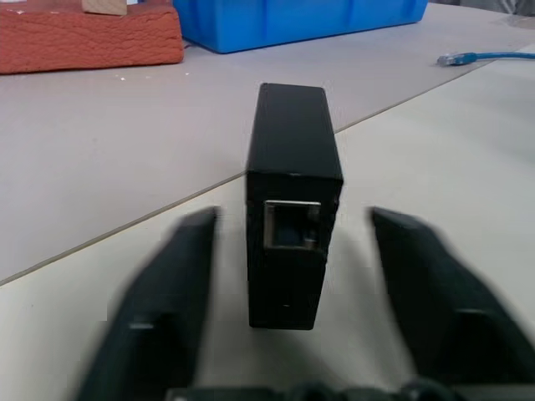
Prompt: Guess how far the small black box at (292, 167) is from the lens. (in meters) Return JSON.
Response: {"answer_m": 0.071}

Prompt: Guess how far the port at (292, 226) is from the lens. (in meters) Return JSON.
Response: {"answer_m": 0.079}

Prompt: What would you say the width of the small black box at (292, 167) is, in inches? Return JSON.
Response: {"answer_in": 0.8}

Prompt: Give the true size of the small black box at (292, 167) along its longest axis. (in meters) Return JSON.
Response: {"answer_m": 0.075}

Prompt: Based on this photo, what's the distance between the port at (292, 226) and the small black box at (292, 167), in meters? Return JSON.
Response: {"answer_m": 0.016}

